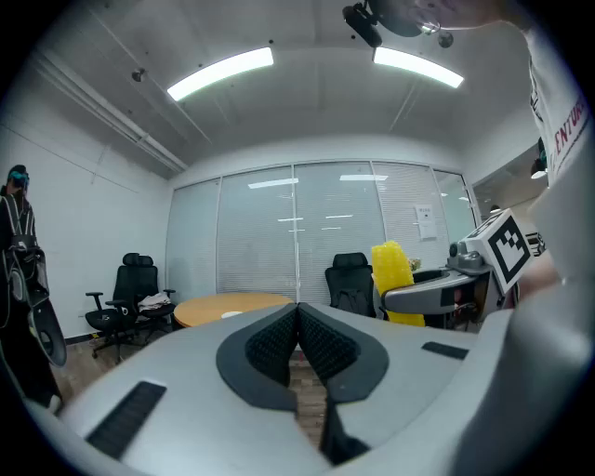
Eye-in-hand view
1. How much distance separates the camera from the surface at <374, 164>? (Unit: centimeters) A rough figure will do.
167 cm from the camera.
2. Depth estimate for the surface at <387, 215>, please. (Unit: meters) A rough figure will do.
1.55 m, roughly.
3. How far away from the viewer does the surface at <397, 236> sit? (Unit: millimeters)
1494 mm or so.
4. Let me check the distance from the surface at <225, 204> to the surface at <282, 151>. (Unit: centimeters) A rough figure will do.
About 112 cm, straight-line.
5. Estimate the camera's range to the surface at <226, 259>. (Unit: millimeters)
The depth is 1689 mm.
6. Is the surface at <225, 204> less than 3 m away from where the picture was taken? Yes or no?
Yes
